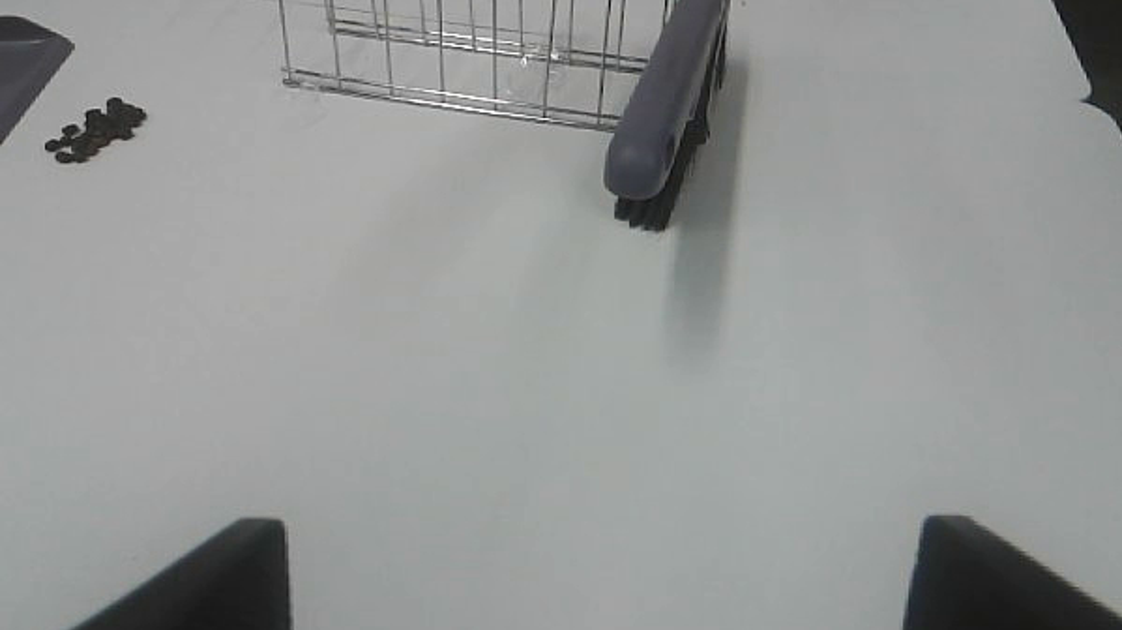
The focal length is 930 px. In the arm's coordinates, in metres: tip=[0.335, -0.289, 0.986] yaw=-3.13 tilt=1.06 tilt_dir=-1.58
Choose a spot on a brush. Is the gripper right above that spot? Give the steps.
Brush: pixel (669, 81)
Where the gripper would land: below the picture
Error right in the picture ≈ 0.047 m
Error up in the picture ≈ 0.336 m
Picture right, in the arm's axes = (cos(yaw), sin(yaw)) = (cos(-3.13), sin(-3.13)) = (-1.000, -0.012)
Picture up, in the arm's axes = (-sin(yaw), cos(yaw)) = (0.012, -1.000)
Move = error right × picture right + error up × picture up = 0.047 × (-1.000, -0.012) + 0.336 × (0.012, -1.000) = (-0.043, -0.337) m
Goal = tip + move = (0.335, -0.289) + (-0.043, -0.337) = (0.292, -0.626) m
Distance to move = √((-0.043)² + (-0.337)²) = 0.340 m
Lined up (within 0.02 m)? 0.340 ≥ 0.02, so no
